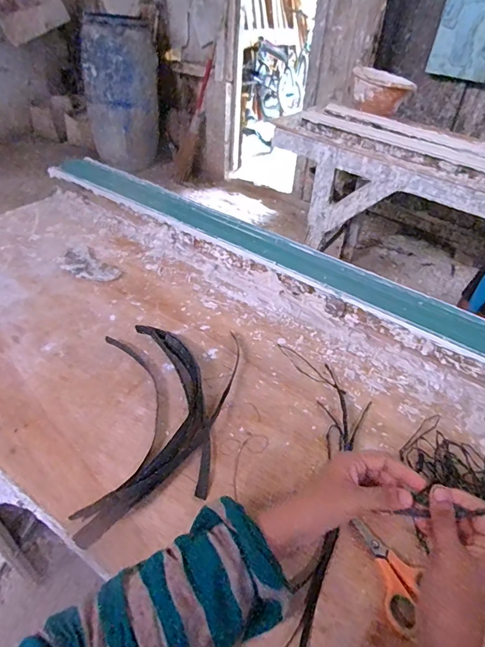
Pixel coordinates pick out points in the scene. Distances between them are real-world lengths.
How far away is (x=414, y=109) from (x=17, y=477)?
247.5 cm

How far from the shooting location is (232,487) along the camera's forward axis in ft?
1.553

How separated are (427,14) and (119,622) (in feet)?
8.481

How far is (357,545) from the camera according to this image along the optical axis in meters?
0.432

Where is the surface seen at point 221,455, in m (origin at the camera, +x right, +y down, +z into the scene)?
(-0.024, 0.157, 0.495)

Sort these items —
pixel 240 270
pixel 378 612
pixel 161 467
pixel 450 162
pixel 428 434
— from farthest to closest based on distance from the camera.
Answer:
pixel 450 162 > pixel 240 270 > pixel 428 434 > pixel 161 467 > pixel 378 612

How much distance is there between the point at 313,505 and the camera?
1.259 feet

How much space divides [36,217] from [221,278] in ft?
1.466

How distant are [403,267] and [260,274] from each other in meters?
1.862

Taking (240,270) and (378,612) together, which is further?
(240,270)

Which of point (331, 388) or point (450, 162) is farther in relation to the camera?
point (450, 162)

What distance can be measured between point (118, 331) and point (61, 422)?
167 mm

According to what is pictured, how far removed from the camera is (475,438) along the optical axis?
53.6 centimetres

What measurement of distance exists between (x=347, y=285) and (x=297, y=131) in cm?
103.1

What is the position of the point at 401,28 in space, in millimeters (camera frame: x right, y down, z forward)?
(829, -1539, 2023)

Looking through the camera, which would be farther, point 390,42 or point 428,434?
point 390,42

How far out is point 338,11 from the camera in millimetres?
1982

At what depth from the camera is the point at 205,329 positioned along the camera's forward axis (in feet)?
2.159

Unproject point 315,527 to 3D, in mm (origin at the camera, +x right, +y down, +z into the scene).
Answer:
(67, 184, 376)

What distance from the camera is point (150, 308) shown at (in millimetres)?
685

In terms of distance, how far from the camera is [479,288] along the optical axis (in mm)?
1157

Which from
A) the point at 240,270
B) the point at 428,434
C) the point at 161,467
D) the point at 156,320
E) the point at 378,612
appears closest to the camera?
the point at 378,612

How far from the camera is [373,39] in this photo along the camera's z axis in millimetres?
1800
